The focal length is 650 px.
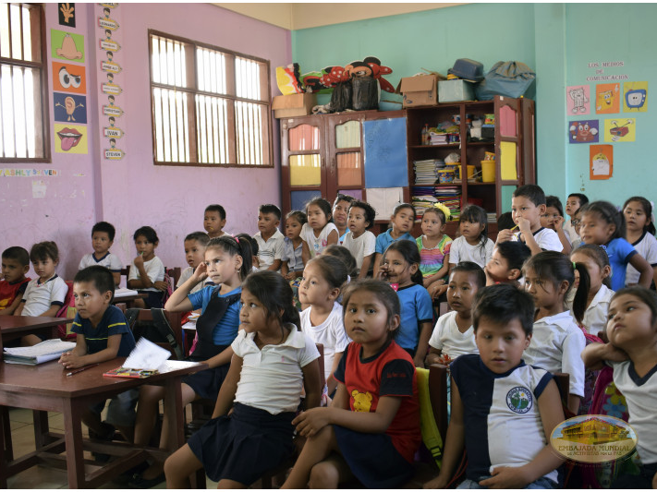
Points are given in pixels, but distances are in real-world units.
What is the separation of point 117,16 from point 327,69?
2.29 metres

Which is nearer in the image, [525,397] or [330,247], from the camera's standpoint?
[525,397]

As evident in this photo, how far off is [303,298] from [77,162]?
11.5 feet

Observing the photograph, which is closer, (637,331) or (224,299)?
(637,331)

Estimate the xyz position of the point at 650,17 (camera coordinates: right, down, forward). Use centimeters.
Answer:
(295, -211, 593)

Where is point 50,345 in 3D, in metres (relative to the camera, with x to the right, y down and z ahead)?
(-1.15, 0.41, 2.71)

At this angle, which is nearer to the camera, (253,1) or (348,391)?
(348,391)

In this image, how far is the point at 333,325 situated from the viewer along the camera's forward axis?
2508 mm

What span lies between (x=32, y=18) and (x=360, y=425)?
15.1ft

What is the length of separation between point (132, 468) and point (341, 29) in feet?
19.4

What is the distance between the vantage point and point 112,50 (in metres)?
5.55

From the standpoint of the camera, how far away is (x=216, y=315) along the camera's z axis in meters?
2.72

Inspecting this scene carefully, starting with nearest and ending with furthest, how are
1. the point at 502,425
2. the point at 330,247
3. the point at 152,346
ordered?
the point at 502,425, the point at 152,346, the point at 330,247

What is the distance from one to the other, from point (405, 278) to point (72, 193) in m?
3.47

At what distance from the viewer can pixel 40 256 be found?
422cm

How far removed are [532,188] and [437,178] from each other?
3.00 meters

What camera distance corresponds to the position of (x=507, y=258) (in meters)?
2.68

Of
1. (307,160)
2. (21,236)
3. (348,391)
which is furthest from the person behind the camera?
(307,160)

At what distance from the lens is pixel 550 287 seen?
2085 millimetres

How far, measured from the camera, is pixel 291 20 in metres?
7.66

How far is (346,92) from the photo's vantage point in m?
6.88

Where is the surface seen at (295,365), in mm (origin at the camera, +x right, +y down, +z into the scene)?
(-107, 385, 2103)

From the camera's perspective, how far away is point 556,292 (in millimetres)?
2095
